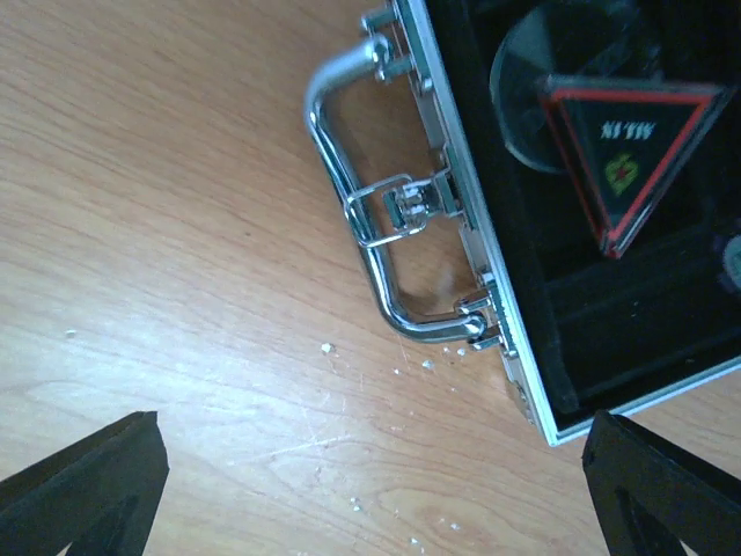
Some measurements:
EE vertical move in image to aim at the black-red triangle = up
fingers to the case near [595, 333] forward along the gripper's pointing direction (centimeters) = 9
fingertips to the black-red triangle along approach axis (centimeters) = 10
the black-red triangle left/right of gripper = right
